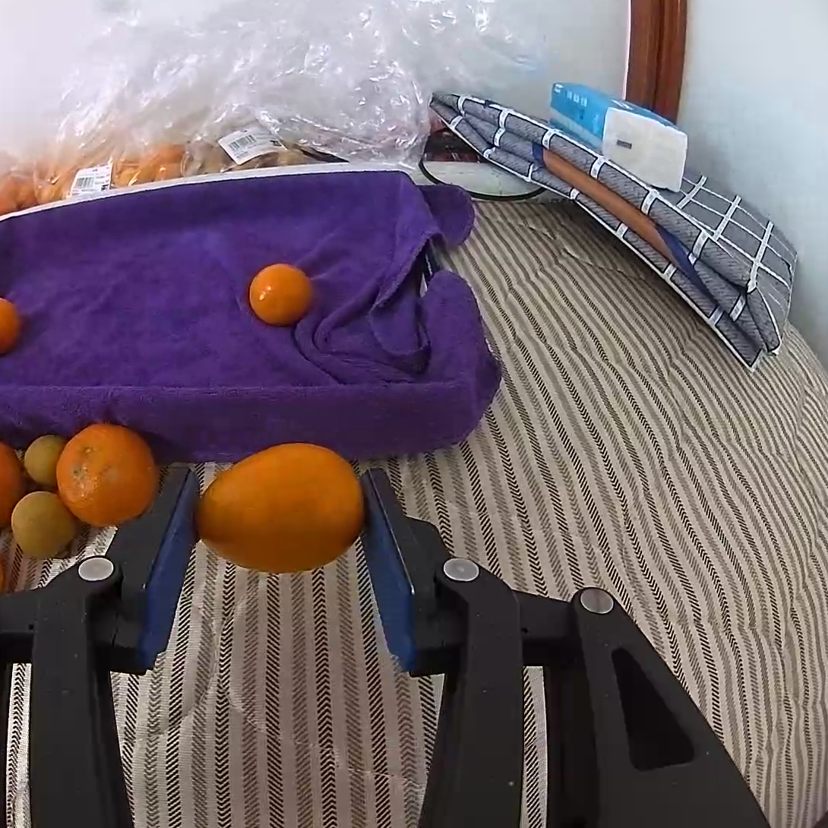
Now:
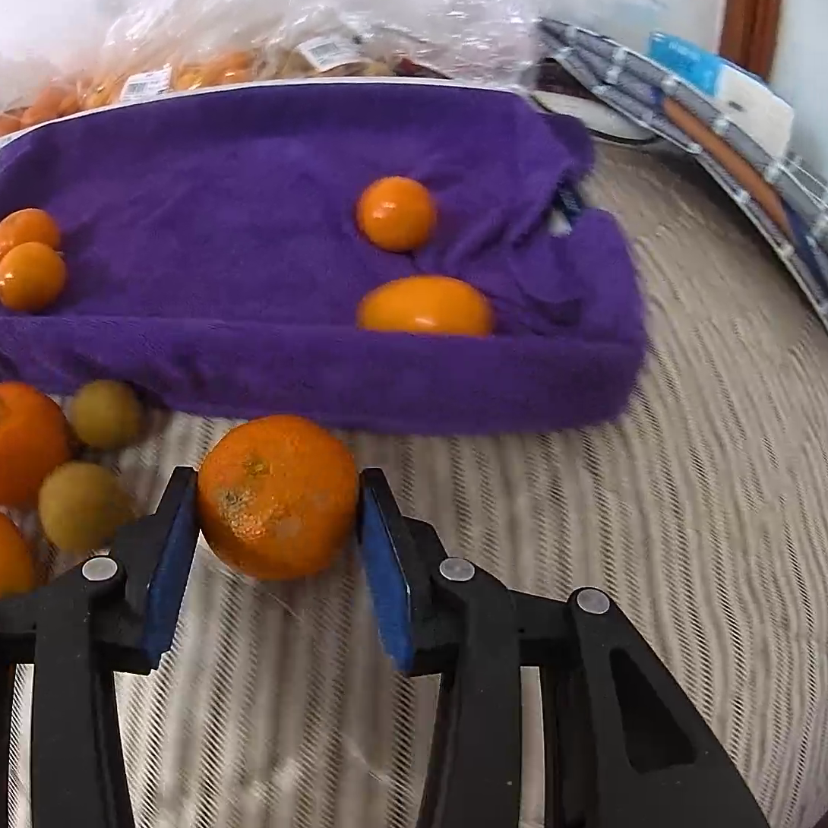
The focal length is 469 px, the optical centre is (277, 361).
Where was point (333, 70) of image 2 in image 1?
[250, 161]
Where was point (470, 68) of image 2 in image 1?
[366, 150]
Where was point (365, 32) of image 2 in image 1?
[273, 126]
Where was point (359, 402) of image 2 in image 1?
[235, 441]
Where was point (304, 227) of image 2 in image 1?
[211, 308]
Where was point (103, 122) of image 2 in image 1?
[54, 218]
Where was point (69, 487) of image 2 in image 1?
[35, 508]
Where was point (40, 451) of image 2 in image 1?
[7, 485]
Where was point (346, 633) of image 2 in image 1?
[229, 612]
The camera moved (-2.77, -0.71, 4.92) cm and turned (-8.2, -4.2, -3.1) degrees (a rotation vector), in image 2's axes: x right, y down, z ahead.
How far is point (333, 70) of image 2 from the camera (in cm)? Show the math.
In image 1: (250, 161)
Lens distortion: too large to triangulate
Estimated depth ≈ 29.2 cm
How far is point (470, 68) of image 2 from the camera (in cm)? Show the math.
In image 1: (366, 150)
Lens distortion: too large to triangulate
Estimated depth ≈ 24.5 cm
